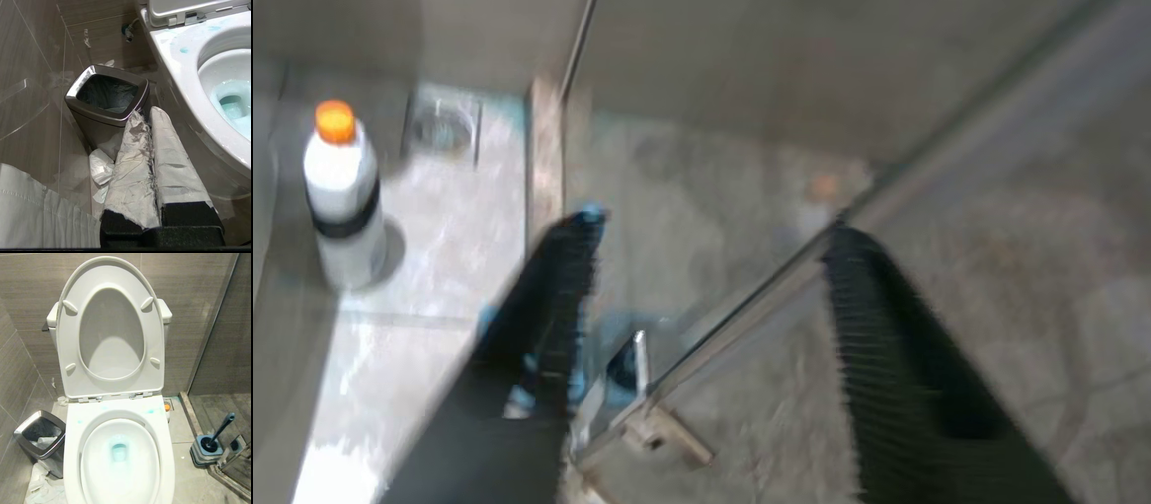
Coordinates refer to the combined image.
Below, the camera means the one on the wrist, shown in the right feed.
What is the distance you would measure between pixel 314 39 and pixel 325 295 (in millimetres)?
324

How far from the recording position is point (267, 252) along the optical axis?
62.5 centimetres

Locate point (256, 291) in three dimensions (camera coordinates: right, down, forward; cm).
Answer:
(-45.6, 4.0, 60.8)

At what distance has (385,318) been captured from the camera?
0.66 metres

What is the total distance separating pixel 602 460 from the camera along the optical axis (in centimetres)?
63.9

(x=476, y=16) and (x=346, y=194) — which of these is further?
(x=476, y=16)

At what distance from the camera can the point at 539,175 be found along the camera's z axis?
75.6 centimetres

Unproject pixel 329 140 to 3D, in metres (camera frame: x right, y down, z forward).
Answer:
(-0.293, -0.088, 0.474)

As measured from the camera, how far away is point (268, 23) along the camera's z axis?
0.70 m

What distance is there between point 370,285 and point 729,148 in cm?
50.6

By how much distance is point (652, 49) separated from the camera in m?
0.76

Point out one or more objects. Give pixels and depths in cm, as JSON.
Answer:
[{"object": "white bottle", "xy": [344, 192], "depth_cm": 49.0}]

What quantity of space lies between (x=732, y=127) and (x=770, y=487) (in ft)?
1.60

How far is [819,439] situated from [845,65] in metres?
0.47

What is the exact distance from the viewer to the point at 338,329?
0.63 metres

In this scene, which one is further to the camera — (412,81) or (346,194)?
(412,81)

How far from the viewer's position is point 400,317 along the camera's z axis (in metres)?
0.67

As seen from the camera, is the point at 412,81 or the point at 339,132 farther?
the point at 412,81
